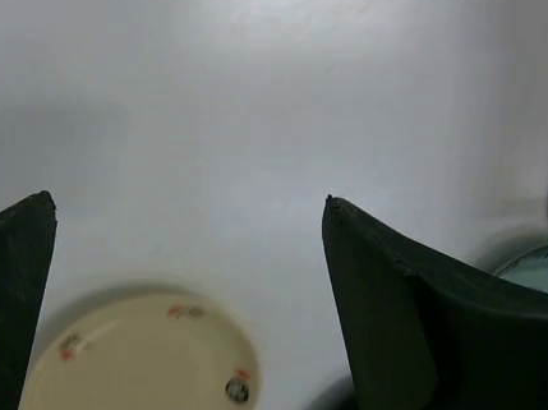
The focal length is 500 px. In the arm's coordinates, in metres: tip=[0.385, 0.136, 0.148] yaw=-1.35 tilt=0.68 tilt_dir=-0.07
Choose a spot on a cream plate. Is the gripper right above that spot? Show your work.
Cream plate: at (153, 374)
Spot straight below the gripper: (144, 127)
Error right in the picture: about 0.001 m
Error up in the picture: about -0.166 m
Picture right, in the arm's axes = (cos(yaw), sin(yaw)) = (cos(-1.35), sin(-1.35)) = (0.219, -0.976)
Picture up, in the arm's axes = (-sin(yaw), cos(yaw)) = (0.976, 0.219)
Move = error right * picture right + error up * picture up = 0.001 * (0.219, -0.976) + (-0.166) * (0.976, 0.219) = (-0.162, -0.037) m
New position = tip + move = (0.385, 0.136) + (-0.162, -0.037) = (0.223, 0.099) m
Length of the move = sqrt((-0.162)^2 + (-0.037)^2) = 0.166 m
Lined up (within 0.02 m)? 0.166 >= 0.02, so no
